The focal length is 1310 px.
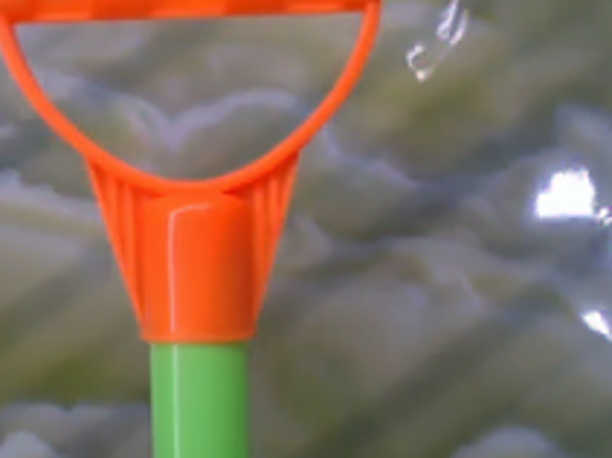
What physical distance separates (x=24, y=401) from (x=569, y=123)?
173mm

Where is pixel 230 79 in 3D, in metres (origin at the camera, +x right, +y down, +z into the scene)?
(-0.021, -0.042, 0.372)

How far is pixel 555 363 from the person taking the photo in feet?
1.220

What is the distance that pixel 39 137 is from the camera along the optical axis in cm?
36.4

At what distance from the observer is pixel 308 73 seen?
374 mm

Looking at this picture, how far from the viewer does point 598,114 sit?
0.382m

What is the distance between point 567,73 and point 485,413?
0.100 metres

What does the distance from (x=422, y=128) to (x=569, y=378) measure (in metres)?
0.082

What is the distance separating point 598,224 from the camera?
37.8cm

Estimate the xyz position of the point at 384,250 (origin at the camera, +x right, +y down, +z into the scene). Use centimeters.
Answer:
(2.2, 0.6, 37.1)

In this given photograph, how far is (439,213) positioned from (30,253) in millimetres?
116

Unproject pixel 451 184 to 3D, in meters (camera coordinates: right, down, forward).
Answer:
(0.041, -0.013, 0.375)

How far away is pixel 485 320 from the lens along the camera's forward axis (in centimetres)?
37.1

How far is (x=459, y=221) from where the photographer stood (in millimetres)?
374

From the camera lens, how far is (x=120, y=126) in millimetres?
367

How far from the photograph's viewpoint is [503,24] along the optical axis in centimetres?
38.2
